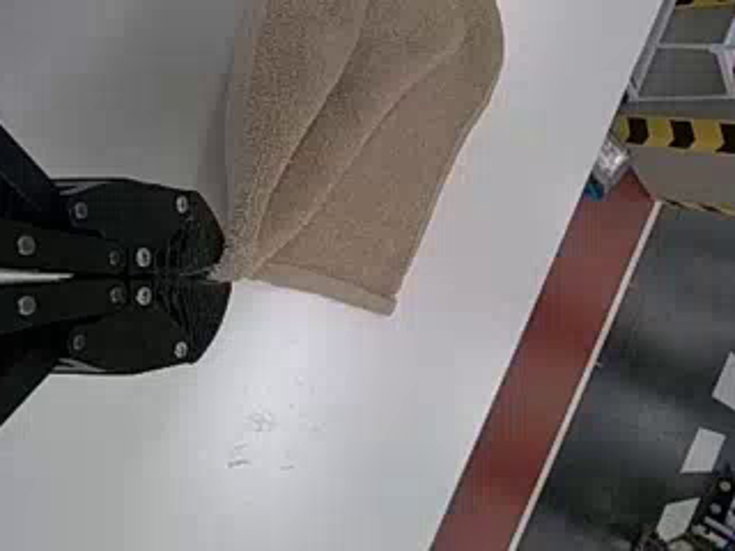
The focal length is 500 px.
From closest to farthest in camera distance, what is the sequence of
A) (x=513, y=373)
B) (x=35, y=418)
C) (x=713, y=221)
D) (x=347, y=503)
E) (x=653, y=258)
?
(x=35, y=418) < (x=347, y=503) < (x=513, y=373) < (x=653, y=258) < (x=713, y=221)

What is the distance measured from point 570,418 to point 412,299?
2812 millimetres

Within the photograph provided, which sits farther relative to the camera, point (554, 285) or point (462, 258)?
point (554, 285)

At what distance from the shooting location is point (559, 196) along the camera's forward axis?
56.5 cm

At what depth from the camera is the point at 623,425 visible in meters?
3.568

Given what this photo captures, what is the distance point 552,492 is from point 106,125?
335.0 centimetres

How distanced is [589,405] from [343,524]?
2.964m

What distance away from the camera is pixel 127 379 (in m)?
0.310

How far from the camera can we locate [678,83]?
2022mm

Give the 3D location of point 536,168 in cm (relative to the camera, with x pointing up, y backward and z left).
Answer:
(11.4, -52.1, -18.0)

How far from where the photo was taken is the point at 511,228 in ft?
1.707

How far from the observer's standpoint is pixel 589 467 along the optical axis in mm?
3333

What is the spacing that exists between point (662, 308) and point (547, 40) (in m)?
3.607

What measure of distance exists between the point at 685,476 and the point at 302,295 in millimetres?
6778

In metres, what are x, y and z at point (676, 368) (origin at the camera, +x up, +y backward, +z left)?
(-0.805, -4.129, -2.669)

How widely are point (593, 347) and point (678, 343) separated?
1.696m

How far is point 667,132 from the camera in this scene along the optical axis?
2042 millimetres

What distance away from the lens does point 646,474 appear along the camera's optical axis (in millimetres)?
4391

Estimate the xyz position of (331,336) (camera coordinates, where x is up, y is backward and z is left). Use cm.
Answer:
(-4.9, -40.4, 2.8)

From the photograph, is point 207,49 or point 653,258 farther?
point 653,258

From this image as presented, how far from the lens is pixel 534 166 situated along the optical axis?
1.692 feet

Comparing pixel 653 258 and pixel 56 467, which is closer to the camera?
pixel 56 467

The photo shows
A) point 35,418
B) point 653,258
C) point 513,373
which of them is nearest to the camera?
point 35,418
